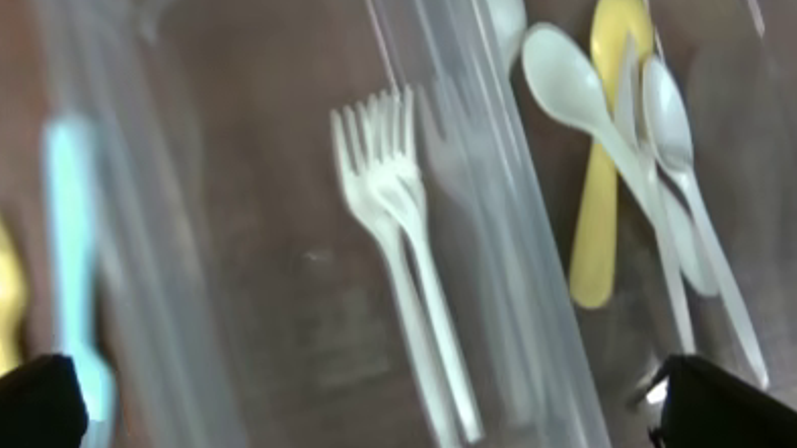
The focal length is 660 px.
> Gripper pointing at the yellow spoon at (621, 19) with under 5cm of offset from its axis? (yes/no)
No
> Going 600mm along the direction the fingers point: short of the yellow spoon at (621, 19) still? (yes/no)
No
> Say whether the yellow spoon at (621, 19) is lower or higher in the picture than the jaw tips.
Higher
